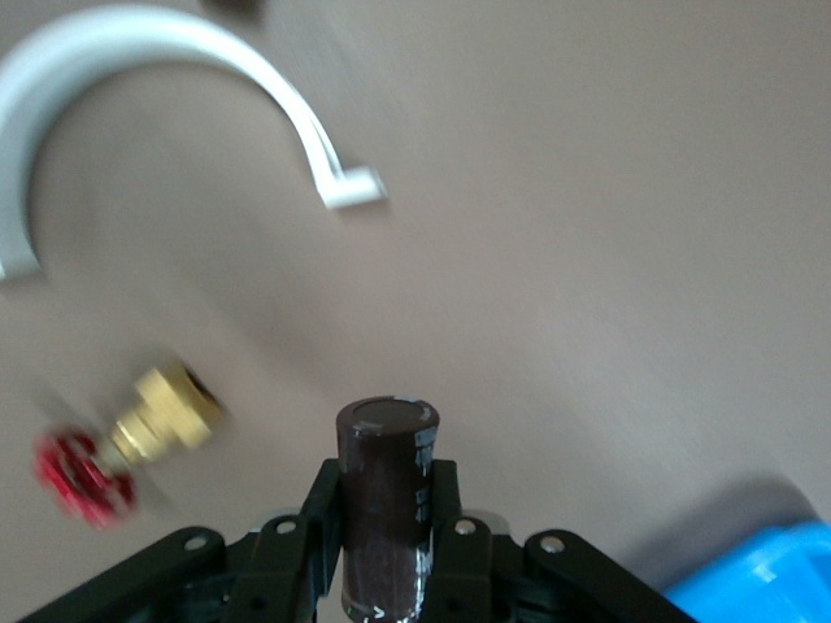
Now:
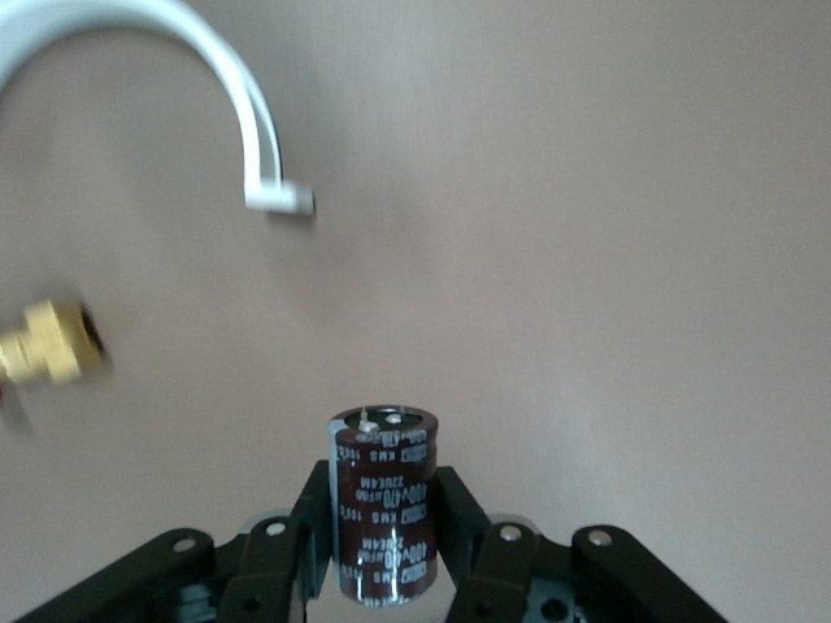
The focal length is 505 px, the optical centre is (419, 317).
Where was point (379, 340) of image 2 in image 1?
[488, 303]
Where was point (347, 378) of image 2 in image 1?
[467, 351]
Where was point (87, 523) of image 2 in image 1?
hidden
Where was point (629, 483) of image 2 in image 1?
[768, 364]
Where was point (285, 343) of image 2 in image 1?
[395, 336]
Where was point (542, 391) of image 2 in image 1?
[660, 302]
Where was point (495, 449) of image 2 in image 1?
[630, 374]
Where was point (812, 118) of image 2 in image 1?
out of view
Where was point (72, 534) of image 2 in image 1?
hidden
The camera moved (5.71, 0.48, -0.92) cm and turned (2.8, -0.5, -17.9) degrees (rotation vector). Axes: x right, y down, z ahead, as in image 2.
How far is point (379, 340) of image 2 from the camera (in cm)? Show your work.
In image 1: (488, 303)
Lens distortion: small
With the camera's turn undone = (488, 303) rotated by (-2.8, 0.5, 17.9) degrees = (490, 350)
Disparity in x = 490 - 379 = 111 px
Pixels from centre = 490 - 419 = 71 px
Depth = (focal length * move right - pixels from centre * move ahead) / disparity = (505 * 5.71 - 71 * (-0.92)) / 111 = (2883.55 - (-65.32)) / 111 = 2948.87 / 111 = 26.6 cm
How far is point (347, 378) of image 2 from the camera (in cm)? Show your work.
In image 1: (467, 351)
Lens distortion: small
With the camera's turn undone = (467, 351) rotated by (-2.8, 0.5, 17.9) degrees = (455, 389)
Disparity in x = 455 - 347 = 108 px
Pixels from centre = 455 - 419 = 36 px
Depth = (focal length * move right - pixels from centre * move ahead) / disparity = (505 * 5.71 - 36 * (-0.92)) / 108 = (2883.55 - (-33.12)) / 108 = 2916.67 / 108 = 27.0 cm
